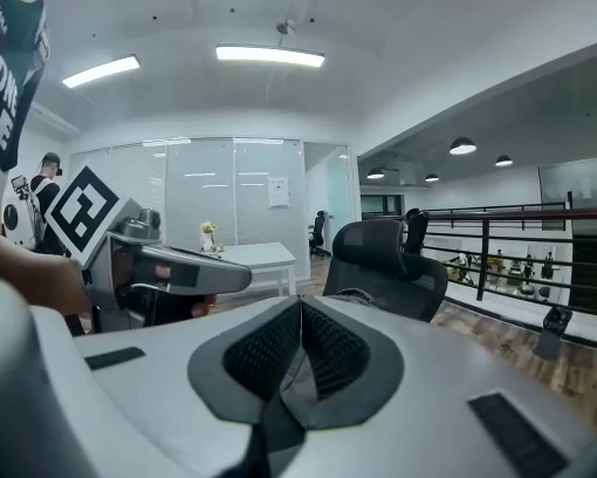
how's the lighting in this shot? it's lit by bright white ceiling lights, with a cool tint overall.
Quick one: depth of the chair located at (386,264)? Roughly is fine. Tell me briefly. Roughly 52 cm from the viewpoint.
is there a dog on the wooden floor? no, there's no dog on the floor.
Say how far the chair located at (386,264) is from pixel (219,135). Roughly is fine. Tell me briefly. Best guess: 301 cm.
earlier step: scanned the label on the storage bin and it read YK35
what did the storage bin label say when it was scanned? the label read YK35.
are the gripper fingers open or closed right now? closed, or very nearly
